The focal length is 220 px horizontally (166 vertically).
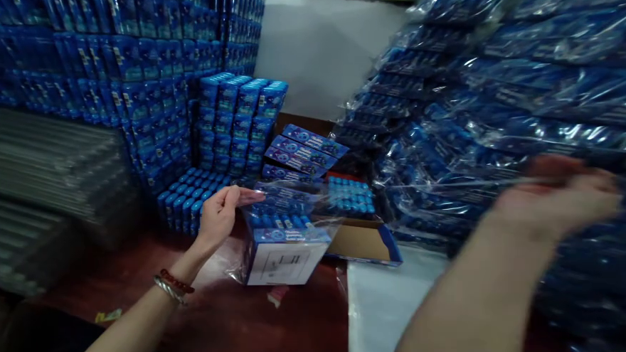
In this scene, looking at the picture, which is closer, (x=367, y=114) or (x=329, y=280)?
(x=329, y=280)

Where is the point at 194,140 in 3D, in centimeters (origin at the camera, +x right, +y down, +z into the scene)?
(-28.2, -11.3, 48.8)

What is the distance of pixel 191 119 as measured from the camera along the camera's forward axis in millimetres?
439

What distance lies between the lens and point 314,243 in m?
0.403

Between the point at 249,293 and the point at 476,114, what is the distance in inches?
24.01

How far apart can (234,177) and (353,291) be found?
0.389m

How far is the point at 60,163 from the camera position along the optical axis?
198 mm

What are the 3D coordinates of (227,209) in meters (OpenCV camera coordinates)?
(-0.119, 0.066, 0.309)

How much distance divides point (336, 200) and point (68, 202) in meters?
0.588

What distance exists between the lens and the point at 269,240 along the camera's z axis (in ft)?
1.205

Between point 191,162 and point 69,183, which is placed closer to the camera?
point 69,183

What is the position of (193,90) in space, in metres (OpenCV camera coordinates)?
(-0.246, -0.242, 0.410)

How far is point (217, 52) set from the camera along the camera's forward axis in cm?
45.5

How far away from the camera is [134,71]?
0.761 feet

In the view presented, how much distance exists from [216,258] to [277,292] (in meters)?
0.147

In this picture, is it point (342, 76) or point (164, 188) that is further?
point (342, 76)

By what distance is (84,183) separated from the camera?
248 mm

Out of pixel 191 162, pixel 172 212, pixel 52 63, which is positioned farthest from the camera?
pixel 191 162

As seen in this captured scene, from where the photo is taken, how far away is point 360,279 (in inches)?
22.21

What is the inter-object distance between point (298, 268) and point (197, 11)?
0.653 meters

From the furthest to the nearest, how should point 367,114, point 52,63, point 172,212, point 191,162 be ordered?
point 367,114 > point 191,162 > point 172,212 > point 52,63

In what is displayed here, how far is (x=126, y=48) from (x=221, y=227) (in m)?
0.335

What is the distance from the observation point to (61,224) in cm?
27.3
